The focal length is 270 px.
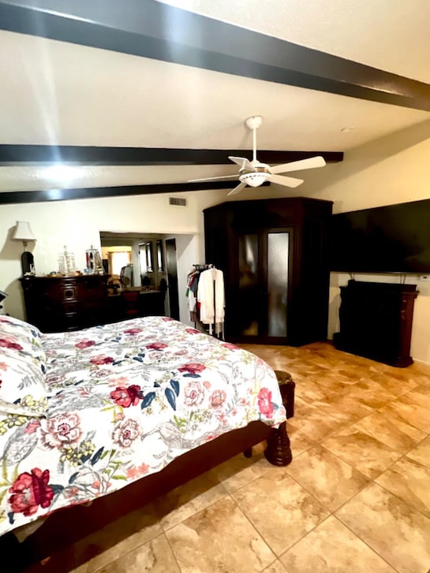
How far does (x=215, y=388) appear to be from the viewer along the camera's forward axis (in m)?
1.56

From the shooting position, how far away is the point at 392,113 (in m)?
3.00

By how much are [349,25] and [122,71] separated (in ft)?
4.39

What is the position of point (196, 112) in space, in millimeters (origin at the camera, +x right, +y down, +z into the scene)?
(-153, -1436, 2318)

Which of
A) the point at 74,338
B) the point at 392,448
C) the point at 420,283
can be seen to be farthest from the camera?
the point at 420,283

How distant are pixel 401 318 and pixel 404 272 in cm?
63

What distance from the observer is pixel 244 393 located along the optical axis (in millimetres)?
1675

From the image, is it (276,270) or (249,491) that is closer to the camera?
(249,491)

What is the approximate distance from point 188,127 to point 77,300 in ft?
8.93

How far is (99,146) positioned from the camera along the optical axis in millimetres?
2733

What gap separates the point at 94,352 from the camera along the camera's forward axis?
2.05 metres

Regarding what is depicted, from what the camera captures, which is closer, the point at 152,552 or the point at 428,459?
the point at 152,552

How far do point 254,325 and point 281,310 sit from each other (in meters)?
0.55

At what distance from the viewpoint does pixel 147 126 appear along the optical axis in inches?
95.9

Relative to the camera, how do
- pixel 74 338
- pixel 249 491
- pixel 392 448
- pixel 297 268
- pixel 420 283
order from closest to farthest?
pixel 249 491 → pixel 392 448 → pixel 74 338 → pixel 420 283 → pixel 297 268

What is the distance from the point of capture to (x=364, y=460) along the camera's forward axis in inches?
75.1

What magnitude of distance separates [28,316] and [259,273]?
355 cm

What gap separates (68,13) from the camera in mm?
1204

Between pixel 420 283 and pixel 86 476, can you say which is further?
pixel 420 283

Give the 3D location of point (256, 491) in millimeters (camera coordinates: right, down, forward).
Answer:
(275, 1344, 1685)

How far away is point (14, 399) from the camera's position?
44.2 inches

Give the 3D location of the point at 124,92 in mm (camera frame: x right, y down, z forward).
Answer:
(-623, -1332, 1948)

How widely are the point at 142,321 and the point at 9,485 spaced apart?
1.89 metres
